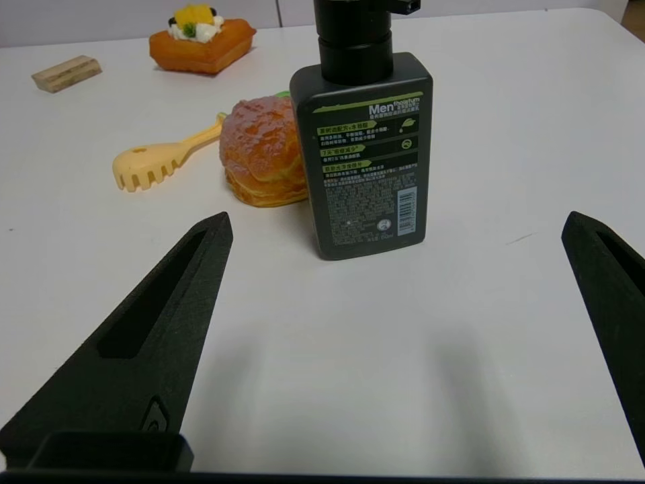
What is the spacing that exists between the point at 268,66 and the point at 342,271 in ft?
1.093

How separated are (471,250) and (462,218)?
30mm

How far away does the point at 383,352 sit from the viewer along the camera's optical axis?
0.698 feet

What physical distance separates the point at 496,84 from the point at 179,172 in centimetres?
30.4

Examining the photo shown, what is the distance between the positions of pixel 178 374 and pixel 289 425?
0.117 m

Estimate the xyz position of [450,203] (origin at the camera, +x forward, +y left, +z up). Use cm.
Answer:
(28.9, -8.7, 2.6)

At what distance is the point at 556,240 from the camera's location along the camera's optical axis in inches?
9.94

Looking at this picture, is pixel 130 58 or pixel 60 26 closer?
pixel 130 58

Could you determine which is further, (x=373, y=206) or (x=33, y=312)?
(x=33, y=312)

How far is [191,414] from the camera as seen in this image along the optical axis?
0.203 metres

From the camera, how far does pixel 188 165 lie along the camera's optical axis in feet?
1.187

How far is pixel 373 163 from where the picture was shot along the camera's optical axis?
220 millimetres

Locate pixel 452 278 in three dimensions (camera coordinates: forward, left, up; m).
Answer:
(0.242, -0.074, -0.021)

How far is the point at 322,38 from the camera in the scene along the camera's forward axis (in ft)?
0.633

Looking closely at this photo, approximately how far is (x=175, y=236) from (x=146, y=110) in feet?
0.688

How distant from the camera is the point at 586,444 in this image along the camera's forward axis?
169 millimetres

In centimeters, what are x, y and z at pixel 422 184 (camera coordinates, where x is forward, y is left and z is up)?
(23.4, -5.5, 3.1)

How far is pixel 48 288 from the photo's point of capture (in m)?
0.276

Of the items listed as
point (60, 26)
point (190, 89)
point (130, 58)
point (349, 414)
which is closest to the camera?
point (349, 414)

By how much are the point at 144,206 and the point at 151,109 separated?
0.166 meters

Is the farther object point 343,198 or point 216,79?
point 216,79

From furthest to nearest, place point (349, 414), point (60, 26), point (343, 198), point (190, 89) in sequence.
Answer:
point (60, 26) > point (190, 89) > point (343, 198) > point (349, 414)

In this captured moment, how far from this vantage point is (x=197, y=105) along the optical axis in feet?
1.450
